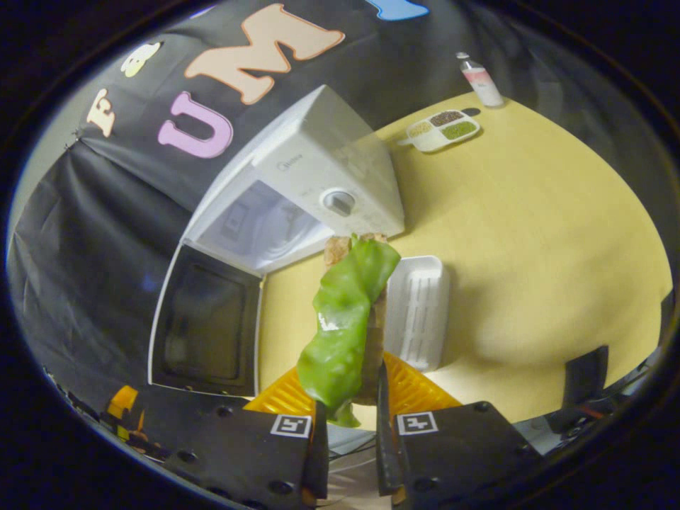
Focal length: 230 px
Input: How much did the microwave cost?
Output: Can't tell from the photo.
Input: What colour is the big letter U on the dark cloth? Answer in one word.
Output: Purple
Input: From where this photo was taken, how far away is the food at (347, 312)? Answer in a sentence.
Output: The estimated depth of the food at (347, 312) from the camera is 4.1 inches.
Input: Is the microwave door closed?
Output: No, the microwave door is wide open.
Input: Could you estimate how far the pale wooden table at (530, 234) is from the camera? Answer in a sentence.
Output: Relative to the camera, the pale wooden table at (530, 234) sits at a depth of 8.6 inches.
